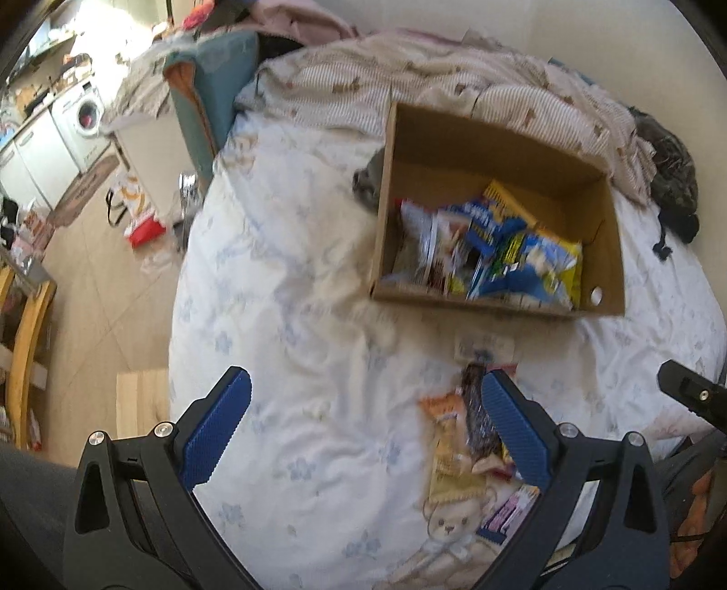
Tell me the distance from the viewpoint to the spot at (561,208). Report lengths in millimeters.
325 millimeters
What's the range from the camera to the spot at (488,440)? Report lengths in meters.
0.196 meters
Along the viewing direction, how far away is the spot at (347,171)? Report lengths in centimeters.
40.6 centimeters
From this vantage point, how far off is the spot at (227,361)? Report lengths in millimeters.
241 millimeters
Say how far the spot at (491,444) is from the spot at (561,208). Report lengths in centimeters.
33.7 centimeters
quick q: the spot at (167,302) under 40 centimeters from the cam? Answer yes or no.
no
